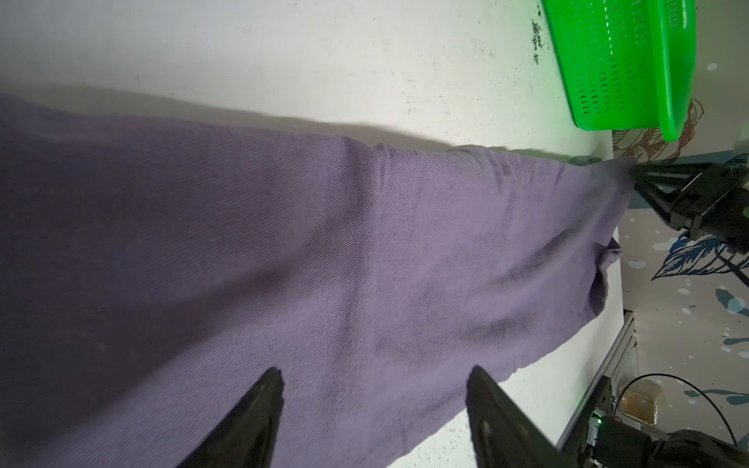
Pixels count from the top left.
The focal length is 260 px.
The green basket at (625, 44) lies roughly forty-one centimetres from the fingertips.
